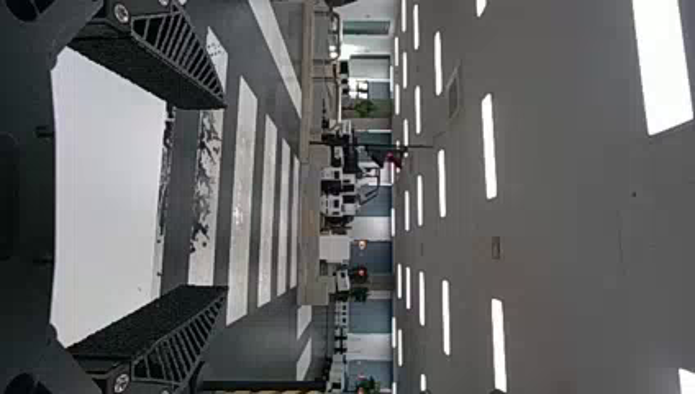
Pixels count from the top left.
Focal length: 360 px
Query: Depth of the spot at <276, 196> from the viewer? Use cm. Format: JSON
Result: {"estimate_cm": 476.5}
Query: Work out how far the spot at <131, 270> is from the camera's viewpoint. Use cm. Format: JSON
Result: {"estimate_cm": 55.8}
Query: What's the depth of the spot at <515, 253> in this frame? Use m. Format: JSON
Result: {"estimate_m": 3.600}
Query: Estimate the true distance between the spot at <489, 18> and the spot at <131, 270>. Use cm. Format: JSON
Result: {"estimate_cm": 496.2}
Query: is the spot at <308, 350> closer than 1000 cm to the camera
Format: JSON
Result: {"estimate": true}
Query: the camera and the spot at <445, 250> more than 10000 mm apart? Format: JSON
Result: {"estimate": false}
